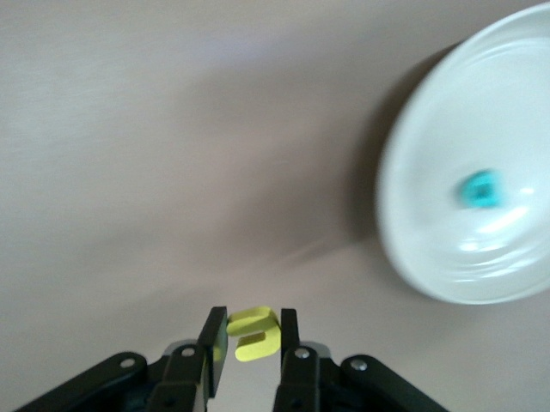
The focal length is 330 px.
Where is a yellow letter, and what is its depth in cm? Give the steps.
Position in the image: (254, 334)
Endpoints: (248, 309), (261, 357)
Apparent size = √((261 - 248)² + (357 - 309)²) = 50 px
True size ≈ 2.2 cm
Depth = focal length × true size / apparent size = 330 × 2.2 / 50 = 14.5 cm
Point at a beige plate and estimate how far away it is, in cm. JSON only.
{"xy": [429, 164], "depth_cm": 22.4}
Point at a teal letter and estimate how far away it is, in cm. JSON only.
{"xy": [478, 188], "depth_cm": 23.1}
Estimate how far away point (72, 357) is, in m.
0.242
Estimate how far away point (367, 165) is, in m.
0.223
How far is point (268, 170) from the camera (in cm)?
21.5
